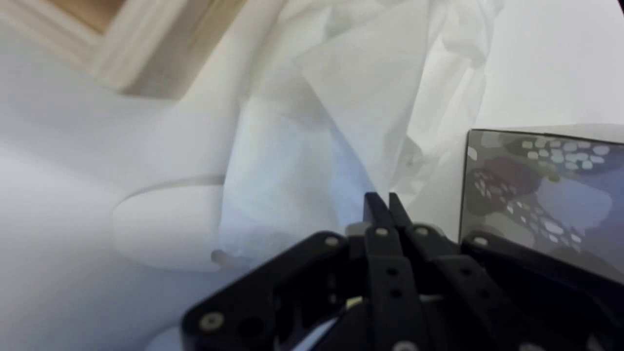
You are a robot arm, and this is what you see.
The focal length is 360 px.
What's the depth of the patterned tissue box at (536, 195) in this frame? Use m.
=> roughly 0.215 meters
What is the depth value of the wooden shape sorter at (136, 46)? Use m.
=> roughly 0.080 meters
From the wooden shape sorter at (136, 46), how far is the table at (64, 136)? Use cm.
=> roughly 15.5 centimeters
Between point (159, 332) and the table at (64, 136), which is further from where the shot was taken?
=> point (159, 332)
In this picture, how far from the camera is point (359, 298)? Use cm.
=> roughly 12.7 centimeters
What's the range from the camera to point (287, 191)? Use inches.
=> roughly 8.0 inches
